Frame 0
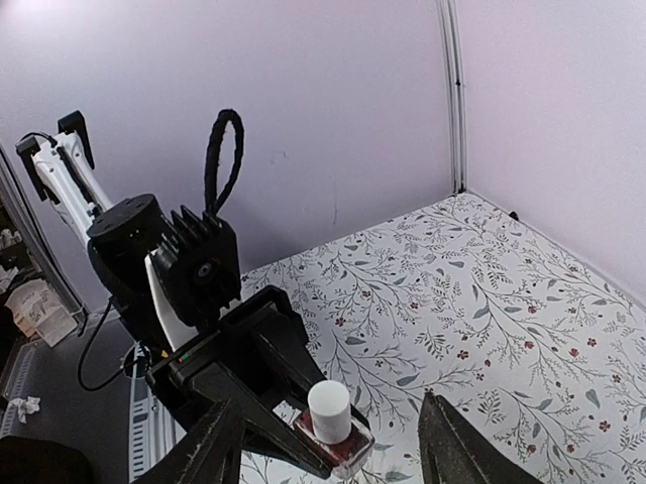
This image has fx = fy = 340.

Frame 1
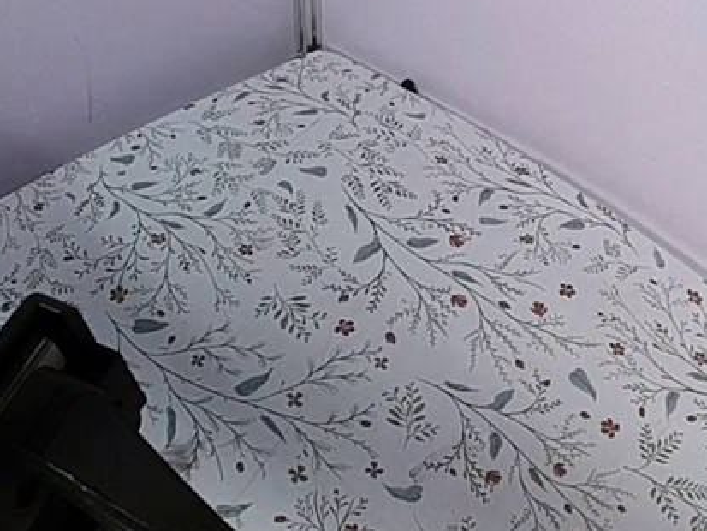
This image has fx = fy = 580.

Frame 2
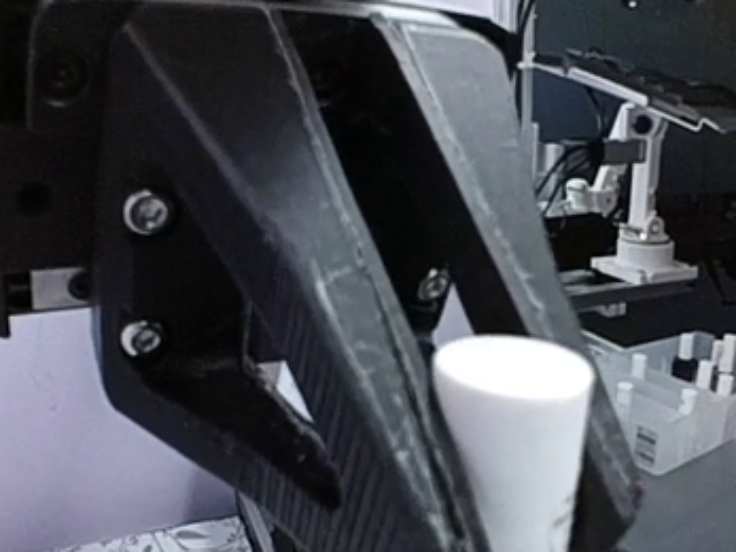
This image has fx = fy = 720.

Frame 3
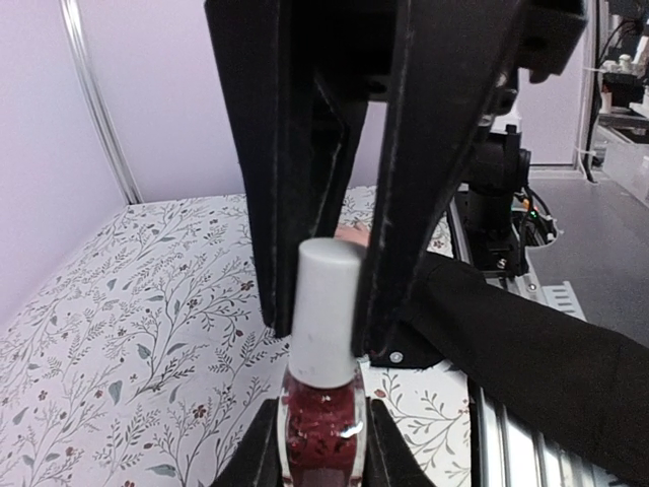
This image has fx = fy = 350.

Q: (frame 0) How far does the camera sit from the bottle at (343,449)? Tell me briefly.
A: 126 mm or so.
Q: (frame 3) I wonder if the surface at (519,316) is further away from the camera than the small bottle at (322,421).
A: yes
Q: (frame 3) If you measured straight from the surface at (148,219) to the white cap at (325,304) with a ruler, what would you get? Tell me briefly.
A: That's roughly 687 mm.
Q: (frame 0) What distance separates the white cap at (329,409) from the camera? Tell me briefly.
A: That's 110 mm.
